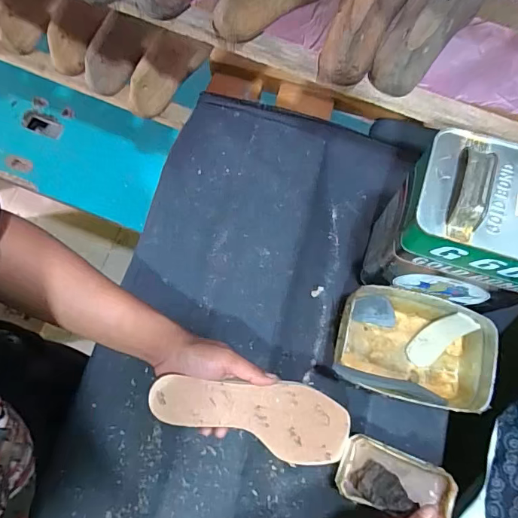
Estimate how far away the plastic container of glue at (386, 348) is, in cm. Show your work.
Edge pixels: (337, 331), (497, 366)
Physical span ≈ 20.1 cm
Span in the image = √((497 - 337)² + (366 - 331)²) = 164 px
Focal length ≈ 420 px
Distance from the camera = focal length · physical span / span in the image = 420 · 20.1 / 164 = 51.5 cm
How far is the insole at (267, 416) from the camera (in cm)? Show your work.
Edge pixels: (155, 380), (347, 443)
Physical span ≈ 22.9 cm
Span in the image = √((347 - 155)² + (443 - 380)²) = 202 px
Distance from the camera = focal length · physical span / span in the image = 420 · 22.9 / 202 = 47.6 cm
